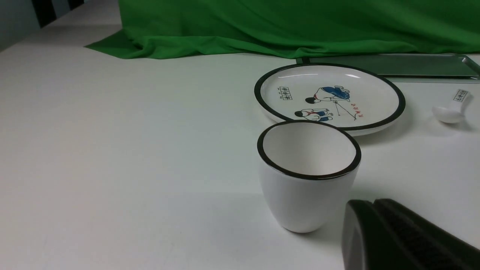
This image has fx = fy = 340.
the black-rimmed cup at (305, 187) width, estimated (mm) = 71
